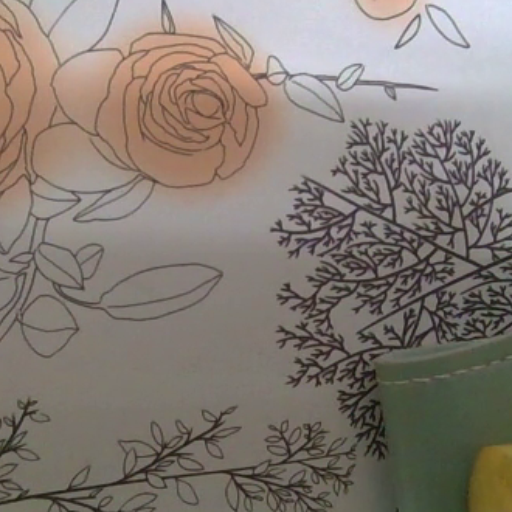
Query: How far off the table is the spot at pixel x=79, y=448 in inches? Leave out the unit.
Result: 0.0
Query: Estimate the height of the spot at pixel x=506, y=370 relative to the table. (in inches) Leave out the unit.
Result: 0.6
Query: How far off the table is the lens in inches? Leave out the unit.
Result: 4.0
